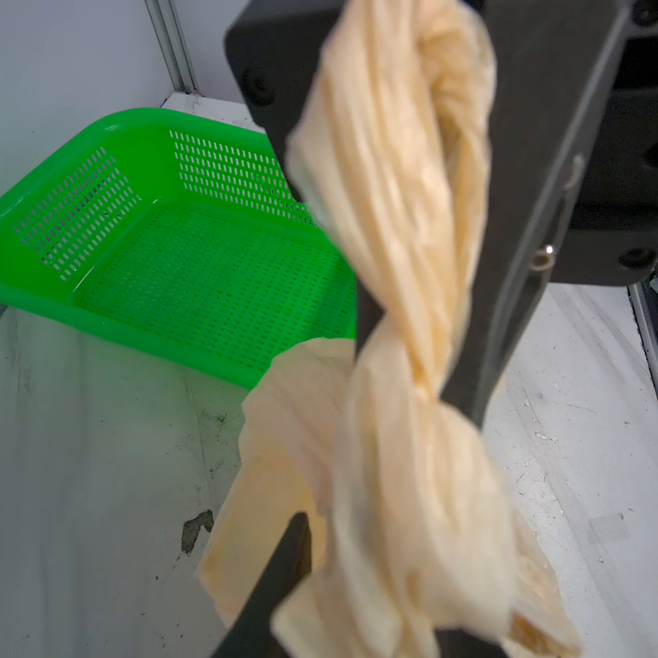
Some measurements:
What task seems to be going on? Handling a twisted, cream-coloured sheet
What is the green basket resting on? The green basket is on a whitish, marble-look surface.
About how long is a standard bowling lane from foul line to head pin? It is about 18 metres, or 60 feet, long.
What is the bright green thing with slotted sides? It is an empty plastic basket.
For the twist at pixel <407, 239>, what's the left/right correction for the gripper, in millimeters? right: 6 mm
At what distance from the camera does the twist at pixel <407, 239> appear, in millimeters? 45 mm
